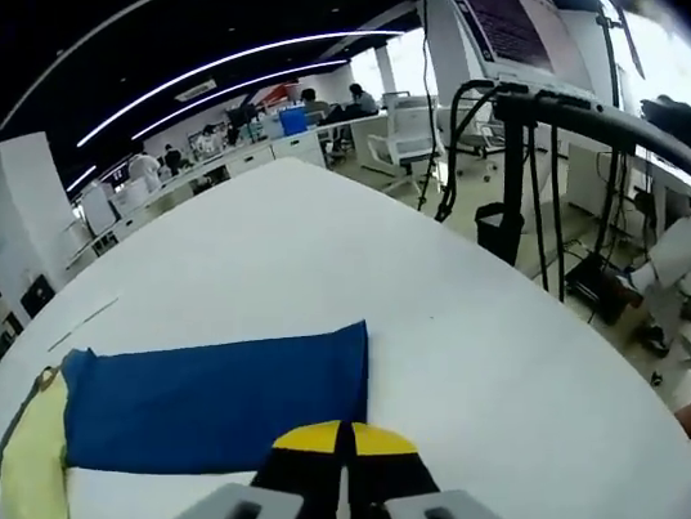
### Where along the depth axis is pixel (157, 425), counting from the camera?
12.3 cm.

### Where along the depth axis is pixel (274, 426), counting from the camera?
11.6 cm.

### Where along the depth axis is pixel (313, 72), counting from the camera?
539.7 cm.

### Where along the depth axis is pixel (323, 318), counting from the camera?
17.8 cm.

### Where along the depth axis is pixel (239, 112), counting from the camera?
492.4 cm.

### Where along the depth axis is pixel (229, 336), counting from the camera?
18.4 cm.

### Distance, pixel (261, 417) to pixel (229, 336)?
8.0 cm.

